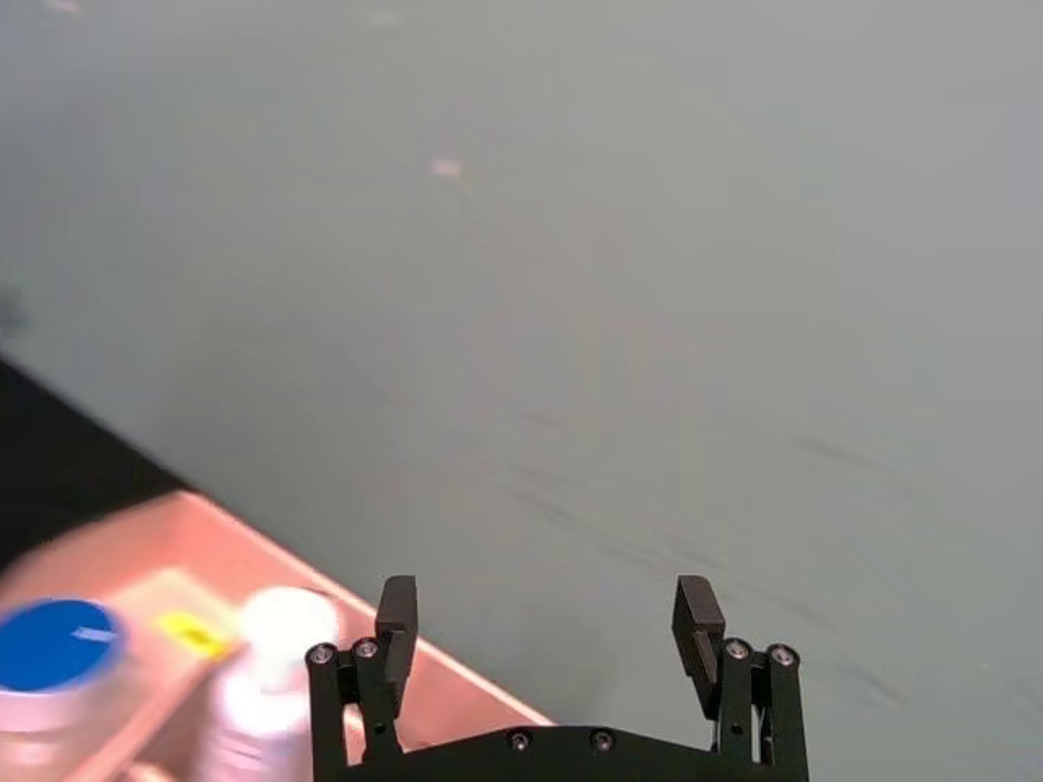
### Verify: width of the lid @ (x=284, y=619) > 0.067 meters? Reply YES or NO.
NO

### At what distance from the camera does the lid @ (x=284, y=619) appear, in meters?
Around 0.252 meters

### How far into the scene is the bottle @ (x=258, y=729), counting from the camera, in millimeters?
Around 246 millimeters

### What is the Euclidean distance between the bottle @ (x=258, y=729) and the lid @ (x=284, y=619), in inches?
Around 1.6 inches

